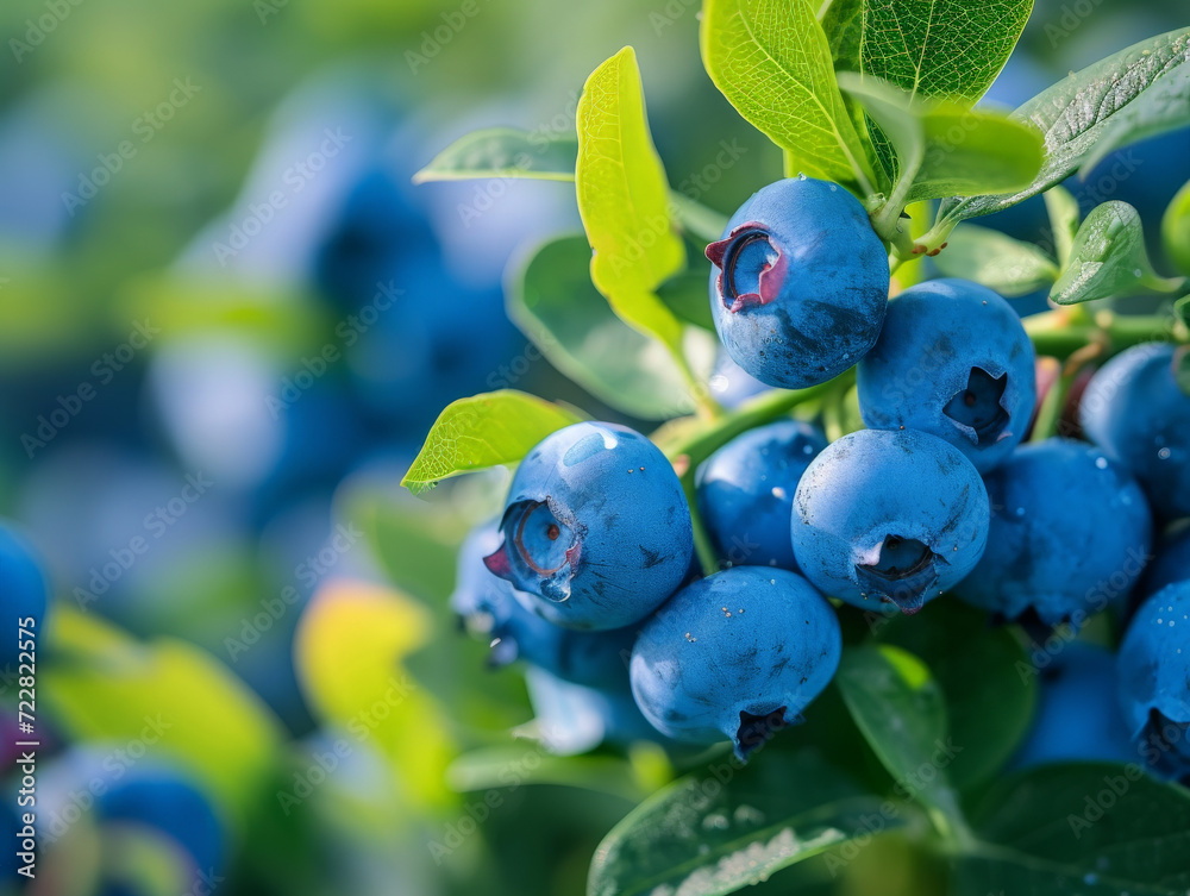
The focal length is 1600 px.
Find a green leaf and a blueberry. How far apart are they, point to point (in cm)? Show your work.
Green leaf: at (627, 201), depth ~ 12.3 cm
Blueberry: at (797, 283), depth ~ 10.7 cm
Difference in the image plane ~ 1.4 cm
Depth difference = 12.3 - 10.7 = 1.6 cm
Distance = sqrt(difference in the image plane**2 + depth difference**2) = sqrt(1.4**2 + 1.6**2) = 2.1 cm
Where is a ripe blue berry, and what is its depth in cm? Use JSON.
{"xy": [736, 657], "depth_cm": 11.2}
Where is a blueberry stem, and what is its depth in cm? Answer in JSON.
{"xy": [699, 528], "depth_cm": 12.2}
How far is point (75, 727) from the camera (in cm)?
16.9
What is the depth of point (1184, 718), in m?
0.117
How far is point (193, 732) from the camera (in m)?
0.172
